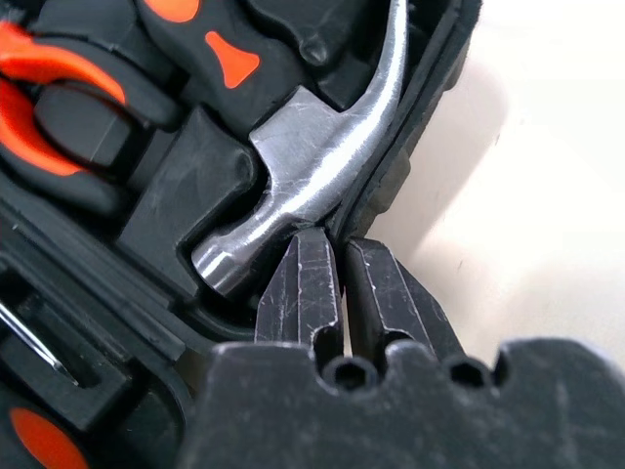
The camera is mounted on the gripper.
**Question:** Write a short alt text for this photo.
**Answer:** A robot gripper reaches toward an open black case of hand tools resting on a pale surface.

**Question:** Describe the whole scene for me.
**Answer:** A black molded tool case holds a silver claw hammer head and several tools with black and orange handles. A dark gripper with two fingers comes in from the bottom, with its tips at the edge of the case near the hammer. The case sits on a plain, light surface that is brightly lit on the right.

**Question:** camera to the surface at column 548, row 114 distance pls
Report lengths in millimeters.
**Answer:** Looking through the camera, the surface at column 548, row 114 is about 148 millimeters away.

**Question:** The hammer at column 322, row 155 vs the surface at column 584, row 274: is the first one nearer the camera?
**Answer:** Yep

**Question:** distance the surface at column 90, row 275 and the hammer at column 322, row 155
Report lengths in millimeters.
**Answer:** The hammer at column 322, row 155 lies at a distance from the surface at column 90, row 275 of about 80 millimeters.

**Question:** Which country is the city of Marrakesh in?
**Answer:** Marrakesh is in Morocco.

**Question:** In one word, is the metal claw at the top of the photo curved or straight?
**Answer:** Curved

